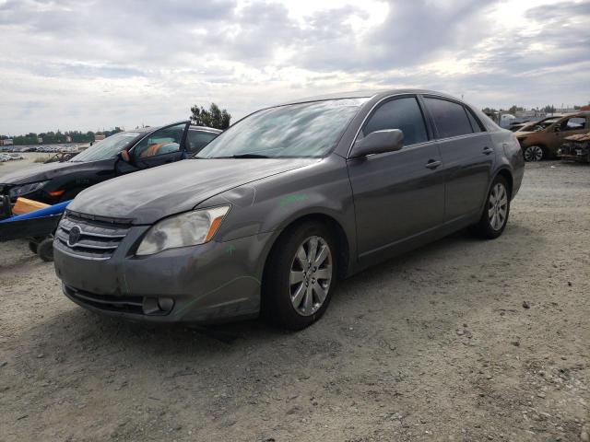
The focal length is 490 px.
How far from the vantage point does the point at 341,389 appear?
2.58 m

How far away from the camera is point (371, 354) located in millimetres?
2938

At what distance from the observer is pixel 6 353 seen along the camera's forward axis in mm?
3234

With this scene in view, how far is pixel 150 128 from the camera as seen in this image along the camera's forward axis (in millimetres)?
7594

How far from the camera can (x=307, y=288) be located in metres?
3.28

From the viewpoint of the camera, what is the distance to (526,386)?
2510mm

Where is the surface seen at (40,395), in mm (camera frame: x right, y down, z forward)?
(-1397, 957, 2689)

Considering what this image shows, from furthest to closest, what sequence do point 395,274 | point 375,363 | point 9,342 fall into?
point 395,274, point 9,342, point 375,363

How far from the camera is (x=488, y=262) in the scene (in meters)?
4.62

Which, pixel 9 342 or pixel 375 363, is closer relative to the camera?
pixel 375 363

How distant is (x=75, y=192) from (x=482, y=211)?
5.22m

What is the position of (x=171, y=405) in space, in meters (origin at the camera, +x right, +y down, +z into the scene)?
(-0.64, 0.95, 2.52)

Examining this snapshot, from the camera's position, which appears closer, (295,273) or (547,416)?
(547,416)

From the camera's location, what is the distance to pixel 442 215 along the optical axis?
4496mm

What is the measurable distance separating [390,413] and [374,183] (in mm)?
1862

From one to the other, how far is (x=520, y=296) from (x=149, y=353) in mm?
2720

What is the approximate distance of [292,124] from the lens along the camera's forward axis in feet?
13.4

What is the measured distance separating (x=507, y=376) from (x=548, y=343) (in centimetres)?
53

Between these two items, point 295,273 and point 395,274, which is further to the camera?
point 395,274

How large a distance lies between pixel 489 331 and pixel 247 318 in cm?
156

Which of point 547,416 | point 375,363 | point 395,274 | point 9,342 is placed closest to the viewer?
point 547,416

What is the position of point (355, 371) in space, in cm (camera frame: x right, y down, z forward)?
(34, 85, 275)

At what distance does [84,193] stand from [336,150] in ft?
6.13
